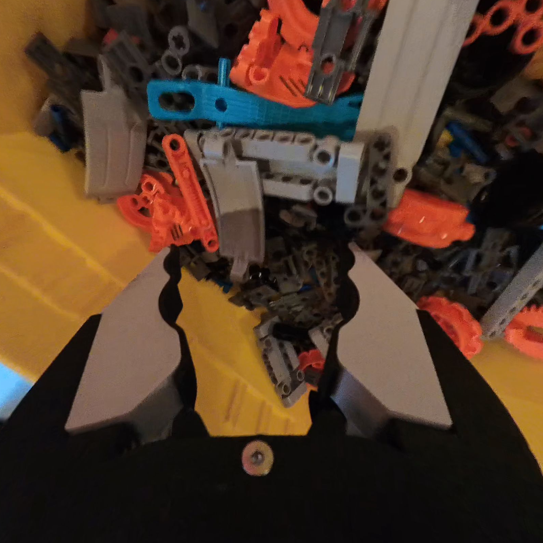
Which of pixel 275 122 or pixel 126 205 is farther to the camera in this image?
pixel 126 205

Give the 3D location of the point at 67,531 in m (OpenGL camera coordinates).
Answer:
(-0.031, -0.040, -0.041)

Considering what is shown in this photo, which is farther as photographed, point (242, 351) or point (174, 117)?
point (242, 351)

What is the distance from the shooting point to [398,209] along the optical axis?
0.110 metres

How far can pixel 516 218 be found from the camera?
0.389 feet

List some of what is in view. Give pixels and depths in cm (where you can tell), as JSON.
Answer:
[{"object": "grey perforated beam", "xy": [532, 276], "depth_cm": 13.4}, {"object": "short grey beam", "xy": [280, 361], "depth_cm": 18.3}, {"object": "orange wheel", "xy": [448, 322]}, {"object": "orange gear", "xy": [541, 331]}, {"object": "yellow bin", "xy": [24, 223], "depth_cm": 11.7}, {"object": "long white panel", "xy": [423, 47], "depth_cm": 8.5}]

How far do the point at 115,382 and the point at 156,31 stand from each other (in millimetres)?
123

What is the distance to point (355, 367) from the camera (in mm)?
72

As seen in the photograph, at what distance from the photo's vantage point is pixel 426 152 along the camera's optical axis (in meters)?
0.118

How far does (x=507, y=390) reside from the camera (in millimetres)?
154

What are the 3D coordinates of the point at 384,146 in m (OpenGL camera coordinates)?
(0.039, 0.043, -0.095)

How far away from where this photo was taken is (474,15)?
86 millimetres

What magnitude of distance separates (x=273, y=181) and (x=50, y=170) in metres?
0.117

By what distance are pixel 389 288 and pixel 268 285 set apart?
0.083 m

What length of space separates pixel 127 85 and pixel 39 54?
0.117 ft

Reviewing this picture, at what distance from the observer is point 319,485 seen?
0.156ft

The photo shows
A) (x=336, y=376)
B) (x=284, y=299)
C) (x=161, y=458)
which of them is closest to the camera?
(x=161, y=458)

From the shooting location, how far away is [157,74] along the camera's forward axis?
0.102 metres
